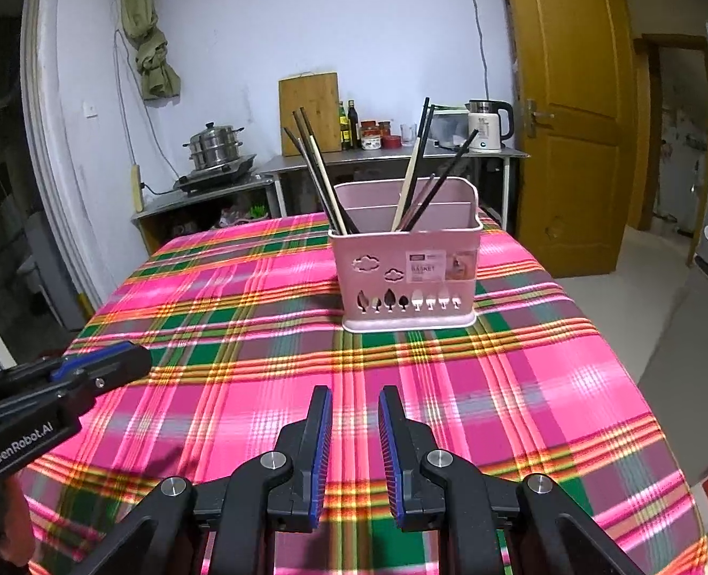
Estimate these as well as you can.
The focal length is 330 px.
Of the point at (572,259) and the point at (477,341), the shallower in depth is the point at (477,341).
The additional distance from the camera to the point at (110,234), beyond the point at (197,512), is 1123 mm.
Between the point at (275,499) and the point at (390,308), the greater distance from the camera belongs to the point at (390,308).
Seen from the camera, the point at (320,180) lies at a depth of 310 mm.
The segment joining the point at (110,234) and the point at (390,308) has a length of 1436 mm.
